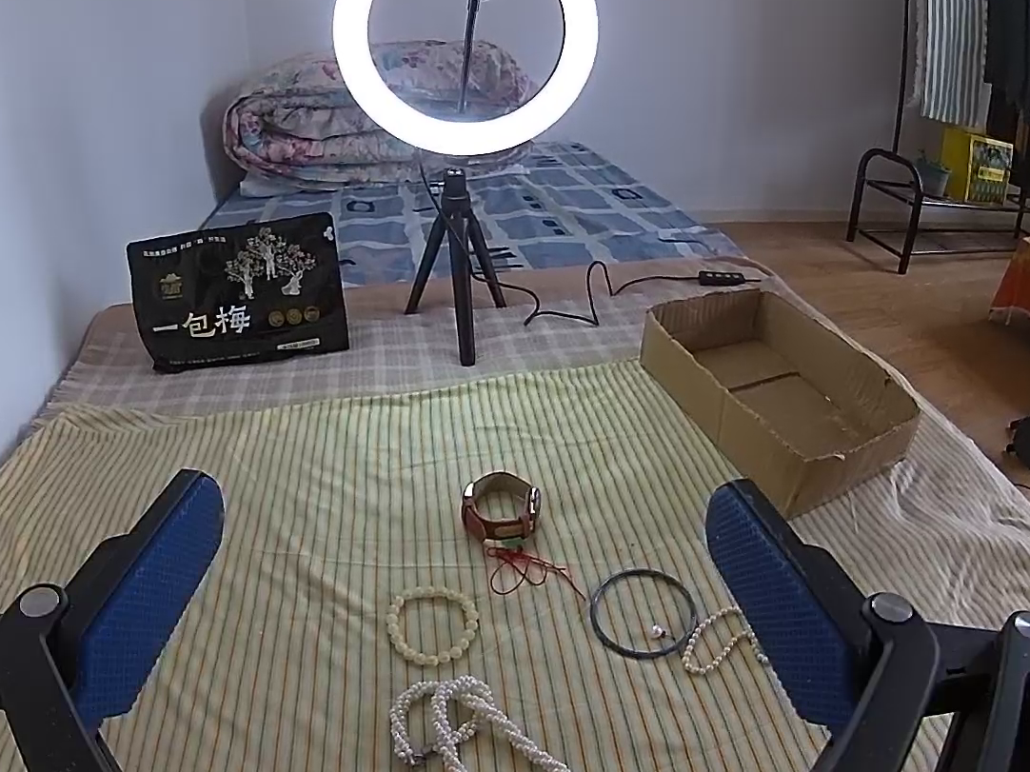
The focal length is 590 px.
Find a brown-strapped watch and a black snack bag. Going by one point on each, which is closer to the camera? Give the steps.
Brown-strapped watch: at (517, 529), depth ≈ 38.6 cm
Black snack bag: at (247, 293), depth ≈ 60.1 cm
Depths: 38.6 < 60.1
Closer: brown-strapped watch
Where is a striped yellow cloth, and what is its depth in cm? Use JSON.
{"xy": [258, 749], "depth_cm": 24.6}
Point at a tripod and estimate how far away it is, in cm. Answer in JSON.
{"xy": [454, 225], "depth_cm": 61.8}
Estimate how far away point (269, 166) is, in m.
1.249
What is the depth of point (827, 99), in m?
1.825
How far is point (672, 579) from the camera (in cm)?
34.7
